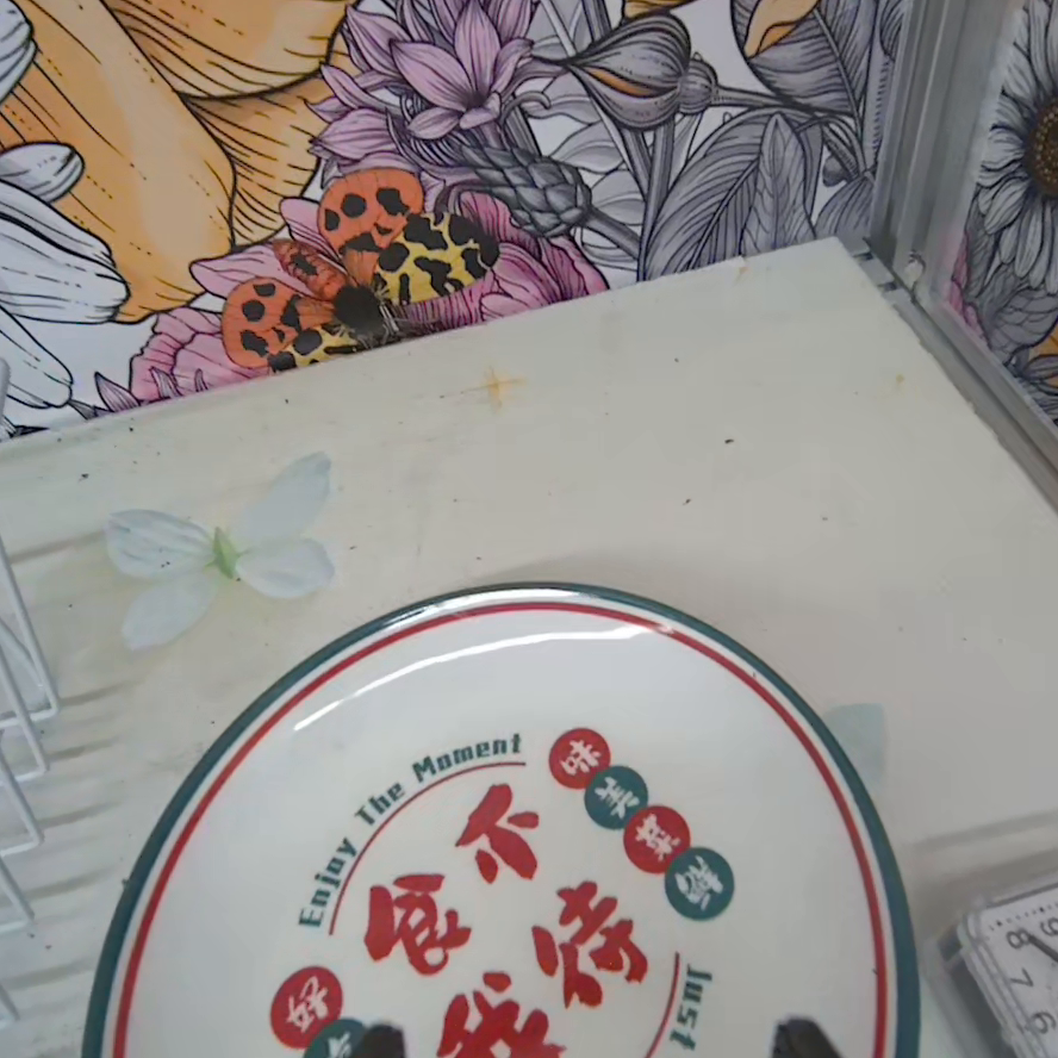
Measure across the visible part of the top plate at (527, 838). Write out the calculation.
Physical span ≈ 19.9 cm
Opposite edges: (106, 942), (908, 923)
Span in pixels = √((908 − 106)² + (942 − 923)²) = 802 px
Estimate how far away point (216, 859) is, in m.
0.223
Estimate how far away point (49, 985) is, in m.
0.249
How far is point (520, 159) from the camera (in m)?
0.401
